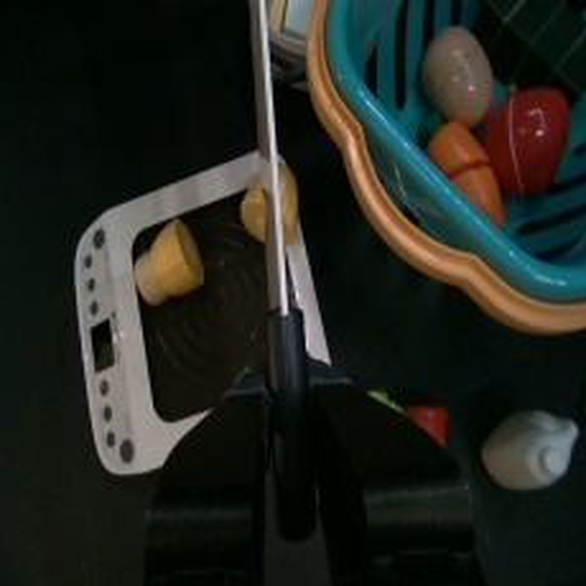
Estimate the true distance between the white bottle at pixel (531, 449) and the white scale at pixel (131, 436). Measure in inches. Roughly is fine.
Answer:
10 inches
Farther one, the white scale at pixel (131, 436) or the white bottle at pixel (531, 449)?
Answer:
the white scale
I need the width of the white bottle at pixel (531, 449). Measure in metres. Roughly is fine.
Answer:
0.05 metres
